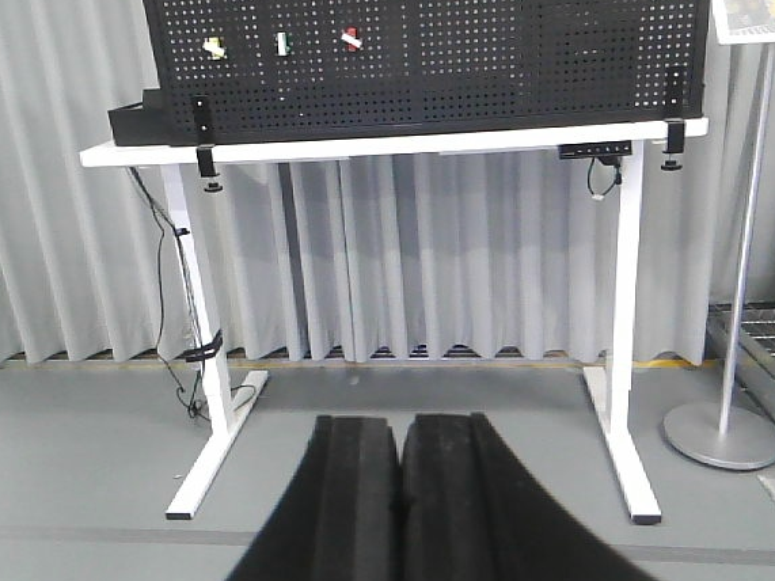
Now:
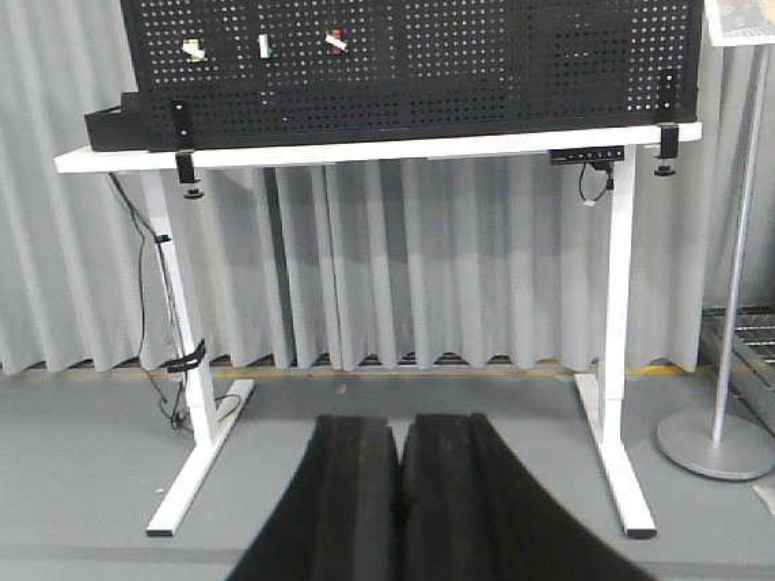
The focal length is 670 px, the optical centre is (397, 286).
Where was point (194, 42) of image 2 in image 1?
[215, 41]
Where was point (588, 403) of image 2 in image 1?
[596, 395]
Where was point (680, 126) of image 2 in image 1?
[687, 122]
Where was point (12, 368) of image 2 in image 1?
[35, 357]
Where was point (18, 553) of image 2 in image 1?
[42, 534]
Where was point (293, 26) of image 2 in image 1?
[310, 25]
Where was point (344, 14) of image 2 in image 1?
[359, 13]
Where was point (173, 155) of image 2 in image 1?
[193, 150]
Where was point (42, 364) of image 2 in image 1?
[63, 354]
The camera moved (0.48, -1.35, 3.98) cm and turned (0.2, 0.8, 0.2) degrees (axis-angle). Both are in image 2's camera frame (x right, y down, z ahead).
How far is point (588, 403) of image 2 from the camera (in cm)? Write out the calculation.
Match in image 1: (596, 395)
Lens distortion: small
Corrected for the turn = (596, 395) rotated by (-0.2, -0.8, -0.2) degrees = (586, 396)
Shift in y = 396 − 403 = -7 px, too small to triangulate
Estimated depth ≈ 188.2 cm
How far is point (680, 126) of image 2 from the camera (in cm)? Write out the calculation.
Match in image 1: (687, 122)
Lens distortion: small
Corrected for the turn = (687, 122) rotated by (-0.2, -0.8, -0.2) degrees = (675, 124)
Shift in x = 675 − 680 = -5 px, too small to triangulate
Estimated depth ≈ 116.2 cm
